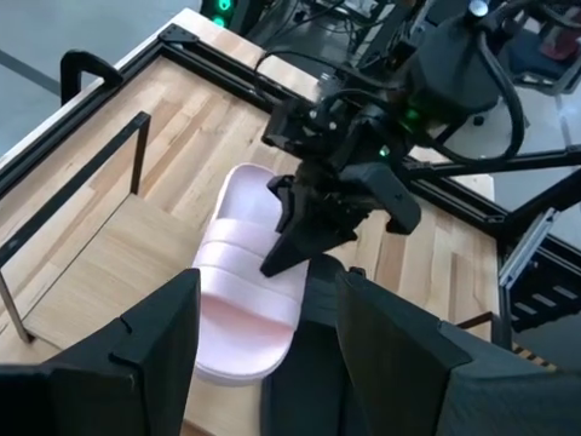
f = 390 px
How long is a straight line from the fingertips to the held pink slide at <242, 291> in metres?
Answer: 0.225
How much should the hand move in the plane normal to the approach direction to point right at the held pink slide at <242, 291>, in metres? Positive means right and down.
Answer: [-0.007, 0.113]
